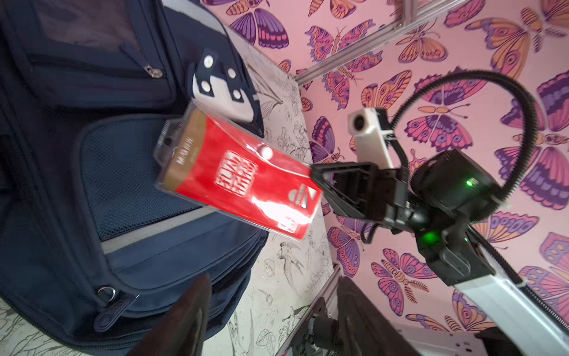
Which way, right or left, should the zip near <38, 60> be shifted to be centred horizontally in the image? right
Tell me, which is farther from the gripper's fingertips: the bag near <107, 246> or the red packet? bag
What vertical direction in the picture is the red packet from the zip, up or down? down
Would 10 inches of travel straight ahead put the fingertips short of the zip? no
